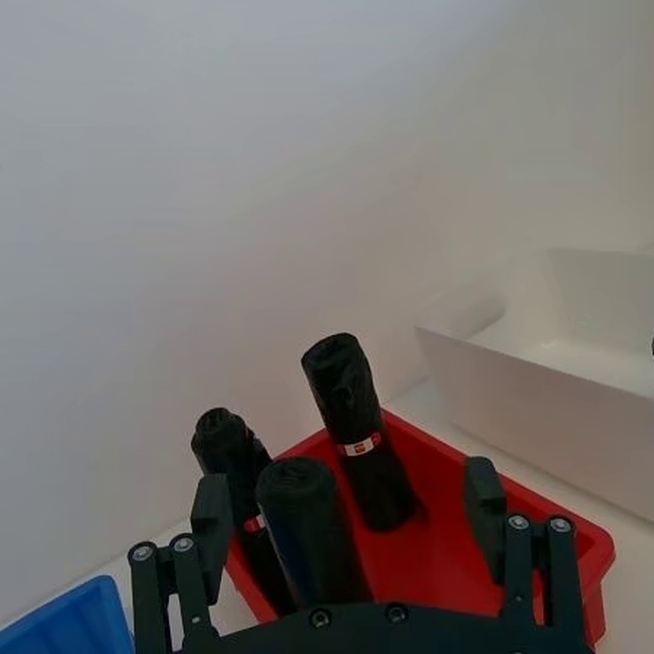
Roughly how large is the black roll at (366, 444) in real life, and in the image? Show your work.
Actual size ≈ 15.8 cm
Edge pixels: (325, 338), (398, 527)
Size in pixels = sqrt((398 - 325)^2 + (527 - 338)^2) = 203 px
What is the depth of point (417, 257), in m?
0.622
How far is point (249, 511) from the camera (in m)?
0.366
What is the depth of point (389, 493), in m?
0.430
